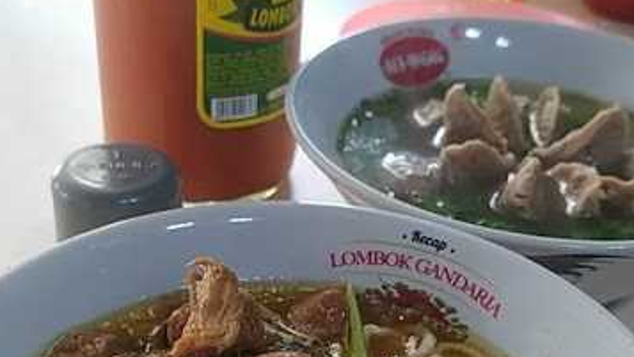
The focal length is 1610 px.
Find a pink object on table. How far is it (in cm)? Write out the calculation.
Pixel: (448, 11)
Endpoints: (350, 15), (585, 23)
Span in pixels = √((585 - 350)² + (23 - 15)²) = 235 px
True span ≈ 11.5 cm
Depth = focal length · true span / span in pixels = 1610 · 11.5 / 235 = 78.8 cm
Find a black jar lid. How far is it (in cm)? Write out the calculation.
Pixel: (112, 187)
Endpoints: (54, 201), (176, 171)
Span in pixels = √((176 - 54)² + (201 - 171)²) = 126 px
True span ≈ 4.6 cm
Depth = focal length · true span / span in pixels = 1610 · 4.6 / 126 = 58.8 cm
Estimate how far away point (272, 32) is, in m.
0.625
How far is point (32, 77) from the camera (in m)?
0.755
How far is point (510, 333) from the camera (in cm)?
56.2
